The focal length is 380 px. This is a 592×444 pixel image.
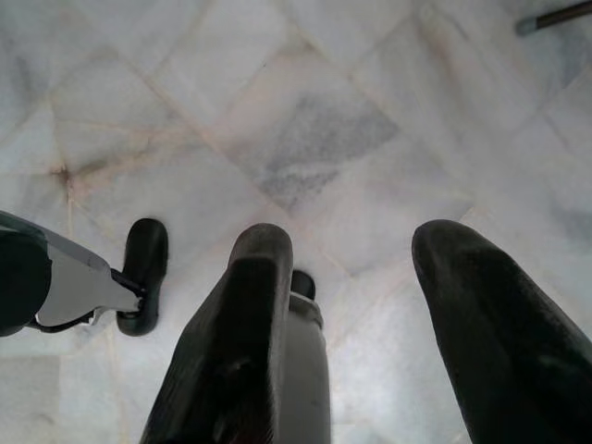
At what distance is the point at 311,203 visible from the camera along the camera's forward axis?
2.083 feet

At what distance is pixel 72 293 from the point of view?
1.240 ft

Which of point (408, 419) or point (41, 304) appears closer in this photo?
point (41, 304)

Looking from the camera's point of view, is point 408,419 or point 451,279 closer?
point 451,279

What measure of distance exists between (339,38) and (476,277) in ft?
2.162

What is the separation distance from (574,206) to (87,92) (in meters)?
0.854

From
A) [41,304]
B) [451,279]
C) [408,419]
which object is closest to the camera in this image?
[451,279]

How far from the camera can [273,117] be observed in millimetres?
639

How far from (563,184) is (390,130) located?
0.309 metres

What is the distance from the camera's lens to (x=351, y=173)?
0.635 meters

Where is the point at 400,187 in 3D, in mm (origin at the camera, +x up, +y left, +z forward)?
(52, -176, 635)

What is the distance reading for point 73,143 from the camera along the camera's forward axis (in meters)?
0.638

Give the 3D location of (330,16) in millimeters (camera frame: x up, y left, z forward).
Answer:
(349, -58, 646)

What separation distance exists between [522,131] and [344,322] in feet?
1.458

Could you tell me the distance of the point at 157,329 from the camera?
2.073 feet

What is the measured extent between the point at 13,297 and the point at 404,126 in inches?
22.71

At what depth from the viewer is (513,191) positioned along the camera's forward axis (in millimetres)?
635

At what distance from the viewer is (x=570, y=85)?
2.104 feet

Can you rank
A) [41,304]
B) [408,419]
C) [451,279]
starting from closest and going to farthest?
[451,279]
[41,304]
[408,419]

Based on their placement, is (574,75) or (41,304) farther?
(574,75)

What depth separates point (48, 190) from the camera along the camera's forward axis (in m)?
0.636

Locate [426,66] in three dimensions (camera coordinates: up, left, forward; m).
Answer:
(0.262, -0.224, 0.644)

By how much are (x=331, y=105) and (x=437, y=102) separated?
18.3cm
